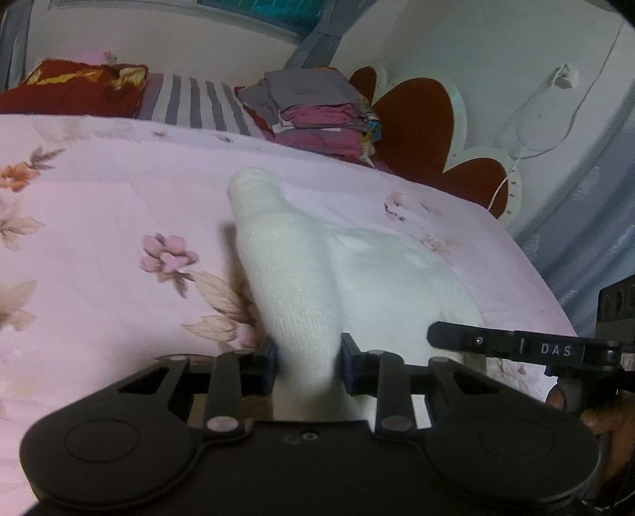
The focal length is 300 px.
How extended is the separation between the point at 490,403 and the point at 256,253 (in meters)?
0.147

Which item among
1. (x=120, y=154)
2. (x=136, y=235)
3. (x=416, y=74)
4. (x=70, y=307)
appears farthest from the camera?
(x=416, y=74)

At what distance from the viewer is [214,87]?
1.316m

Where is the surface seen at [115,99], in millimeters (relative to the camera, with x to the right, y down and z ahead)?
(-646, -564, 692)

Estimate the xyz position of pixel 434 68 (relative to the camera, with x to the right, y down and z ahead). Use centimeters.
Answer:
(66.5, -109.0, 122.5)

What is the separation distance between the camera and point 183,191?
28.1 centimetres

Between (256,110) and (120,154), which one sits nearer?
(120,154)

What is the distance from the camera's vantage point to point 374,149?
1463 millimetres

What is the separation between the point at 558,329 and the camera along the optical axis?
0.592 metres

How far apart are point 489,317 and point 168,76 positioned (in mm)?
1747

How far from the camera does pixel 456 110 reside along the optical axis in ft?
3.608

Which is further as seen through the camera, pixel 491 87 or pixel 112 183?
pixel 491 87

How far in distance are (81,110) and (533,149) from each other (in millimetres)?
1655

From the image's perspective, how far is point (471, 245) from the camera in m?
0.602

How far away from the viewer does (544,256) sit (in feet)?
2.661

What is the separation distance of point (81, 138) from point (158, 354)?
289 mm

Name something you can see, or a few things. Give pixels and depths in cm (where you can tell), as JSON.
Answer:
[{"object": "pink floral bedspread", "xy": [99, 237], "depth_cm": 19.7}, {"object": "red patterned cushion", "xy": [75, 89]}, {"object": "striped sheet", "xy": [190, 101], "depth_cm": 110.2}, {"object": "white knitted garment", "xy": [301, 286], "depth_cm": 16.1}, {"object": "red flower-shaped headboard", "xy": [420, 131], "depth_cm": 127.1}]

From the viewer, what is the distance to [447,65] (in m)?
1.157
